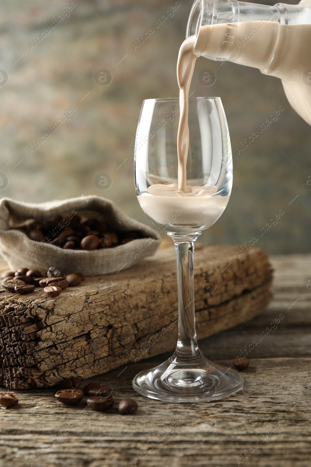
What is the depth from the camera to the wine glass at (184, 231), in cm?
55.9
